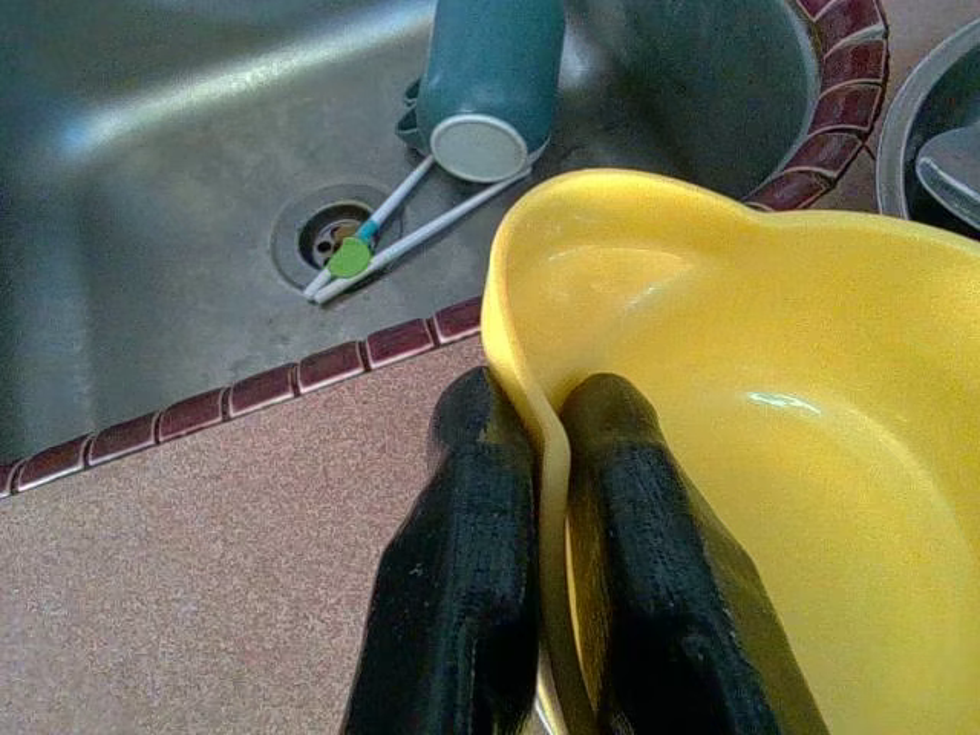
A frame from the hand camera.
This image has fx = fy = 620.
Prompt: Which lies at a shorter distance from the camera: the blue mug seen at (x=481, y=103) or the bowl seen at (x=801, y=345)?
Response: The closer one is the bowl.

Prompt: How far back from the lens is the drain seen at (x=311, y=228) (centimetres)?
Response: About 38.7 cm.

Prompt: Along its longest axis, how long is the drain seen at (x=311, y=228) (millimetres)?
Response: It measures roughly 69 mm.

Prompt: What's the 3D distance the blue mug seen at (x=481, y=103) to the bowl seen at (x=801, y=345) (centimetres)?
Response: Roughly 23.6 cm in a straight line.

